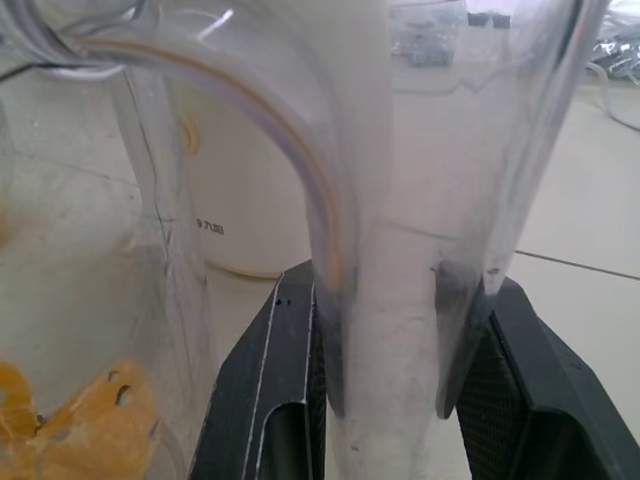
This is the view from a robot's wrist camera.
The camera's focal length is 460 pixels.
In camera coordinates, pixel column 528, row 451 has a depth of 6.2 centimetres.
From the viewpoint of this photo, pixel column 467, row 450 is 7.4 centimetres away.
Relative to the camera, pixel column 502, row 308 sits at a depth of 7.1 centimetres.
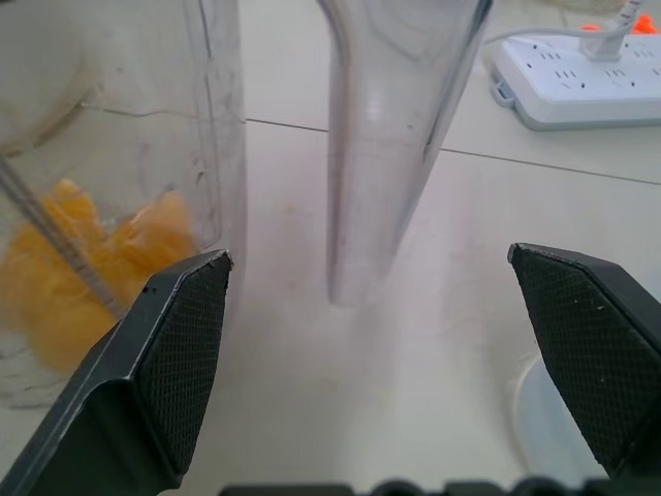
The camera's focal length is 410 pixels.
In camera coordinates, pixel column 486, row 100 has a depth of 32.6 centimetres.
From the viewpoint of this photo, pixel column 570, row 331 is 7.6 centimetres away.
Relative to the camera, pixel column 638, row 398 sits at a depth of 6.0 centimetres.
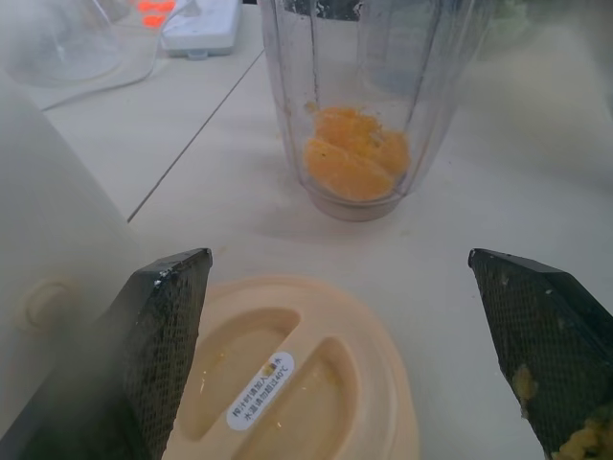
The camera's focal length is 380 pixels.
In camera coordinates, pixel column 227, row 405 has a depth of 16.7 centimetres.
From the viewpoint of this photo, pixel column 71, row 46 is 45.8 centimetres away.
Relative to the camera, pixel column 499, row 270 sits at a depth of 8.5 centimetres.
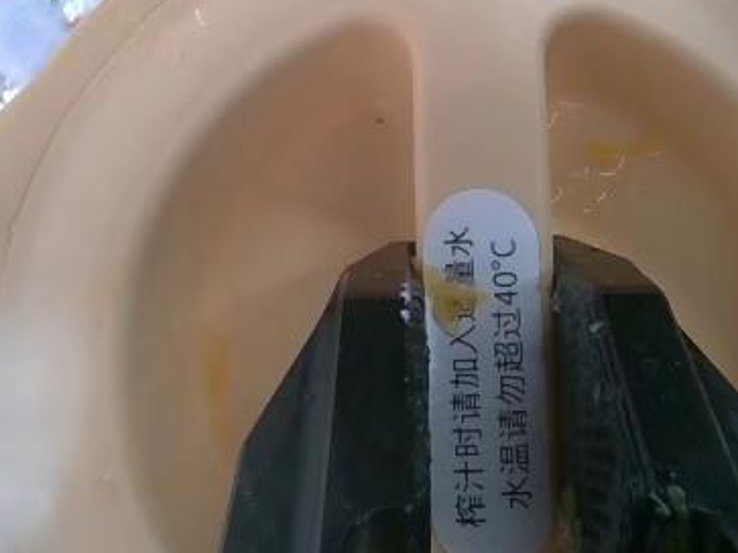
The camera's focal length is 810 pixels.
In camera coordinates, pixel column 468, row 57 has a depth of 9.9 centimetres.
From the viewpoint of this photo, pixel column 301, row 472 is 6.6 centimetres away.
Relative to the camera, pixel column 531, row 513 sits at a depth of 8.3 centimetres.
